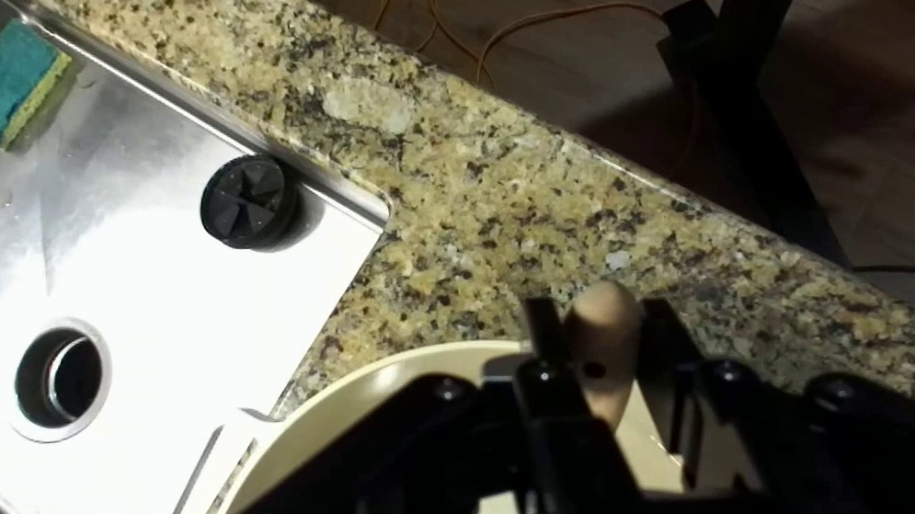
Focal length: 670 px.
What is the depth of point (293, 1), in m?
0.452
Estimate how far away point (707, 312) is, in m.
0.372
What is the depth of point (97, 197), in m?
0.642
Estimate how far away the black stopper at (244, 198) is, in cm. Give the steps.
Real size ≈ 8.5 cm
Edges: (210, 179), (291, 224)
Size in the image = √((291 − 210)² + (224 − 179)²) = 93 px
Distance from the camera = focal length × real size / size in the image = 670 × 8.5 / 93 = 61.2 cm
